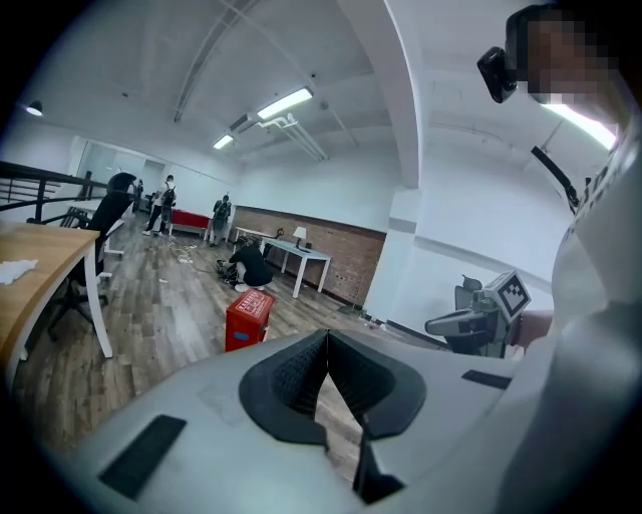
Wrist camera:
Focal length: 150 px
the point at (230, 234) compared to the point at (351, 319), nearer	the point at (351, 319)
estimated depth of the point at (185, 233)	4.12 m
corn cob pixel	not in this picture
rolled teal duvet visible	no
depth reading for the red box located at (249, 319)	0.68 m
